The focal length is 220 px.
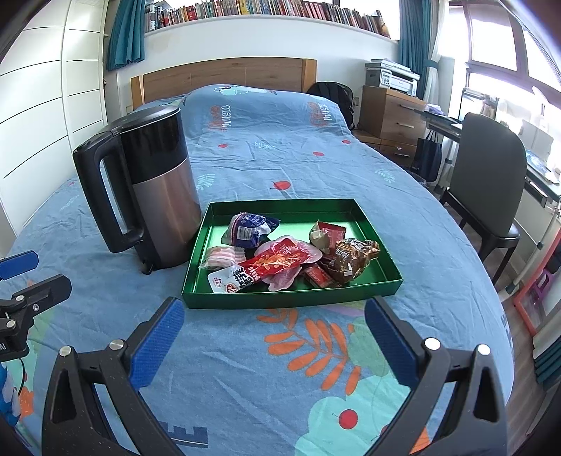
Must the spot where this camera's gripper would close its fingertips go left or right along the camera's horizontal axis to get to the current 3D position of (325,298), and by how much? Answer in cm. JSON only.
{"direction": "right", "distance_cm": 6.3}

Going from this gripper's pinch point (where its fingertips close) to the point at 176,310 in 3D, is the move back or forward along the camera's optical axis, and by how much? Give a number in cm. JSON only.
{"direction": "back", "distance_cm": 2.9}

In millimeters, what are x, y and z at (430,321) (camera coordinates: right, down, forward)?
(213, 119, 221)

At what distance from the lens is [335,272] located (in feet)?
0.877

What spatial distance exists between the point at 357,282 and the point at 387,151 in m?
1.611

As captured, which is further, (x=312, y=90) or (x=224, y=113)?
(x=312, y=90)

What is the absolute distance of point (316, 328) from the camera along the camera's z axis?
0.776 feet

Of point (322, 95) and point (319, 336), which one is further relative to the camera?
point (322, 95)

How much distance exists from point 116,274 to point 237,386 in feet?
0.895

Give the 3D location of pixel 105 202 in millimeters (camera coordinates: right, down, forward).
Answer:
(-189, -37, 184)

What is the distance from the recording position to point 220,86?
3.485ft

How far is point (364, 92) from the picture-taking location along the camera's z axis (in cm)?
148.1

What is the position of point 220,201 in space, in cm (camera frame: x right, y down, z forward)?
(-11.7, -7.2, 45.8)

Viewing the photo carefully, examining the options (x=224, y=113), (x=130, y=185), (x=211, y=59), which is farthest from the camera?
(x=211, y=59)

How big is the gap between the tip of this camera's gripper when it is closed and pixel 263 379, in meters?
0.129

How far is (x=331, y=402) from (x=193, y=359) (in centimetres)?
15.6

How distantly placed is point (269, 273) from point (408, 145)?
1810mm

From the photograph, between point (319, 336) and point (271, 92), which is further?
point (271, 92)

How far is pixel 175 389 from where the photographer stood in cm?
17.3

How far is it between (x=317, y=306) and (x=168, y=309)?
20.7 cm

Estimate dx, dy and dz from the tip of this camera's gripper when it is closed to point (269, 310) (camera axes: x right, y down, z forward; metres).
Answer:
(-0.007, 0.058, 0.129)

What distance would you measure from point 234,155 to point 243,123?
42.8 centimetres

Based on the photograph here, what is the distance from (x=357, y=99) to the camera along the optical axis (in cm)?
155.8

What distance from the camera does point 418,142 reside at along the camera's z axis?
49.17 inches

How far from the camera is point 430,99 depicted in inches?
49.82

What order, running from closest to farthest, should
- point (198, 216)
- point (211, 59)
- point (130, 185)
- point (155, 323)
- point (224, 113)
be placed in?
point (155, 323)
point (130, 185)
point (198, 216)
point (224, 113)
point (211, 59)

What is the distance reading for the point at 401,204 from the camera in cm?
45.9
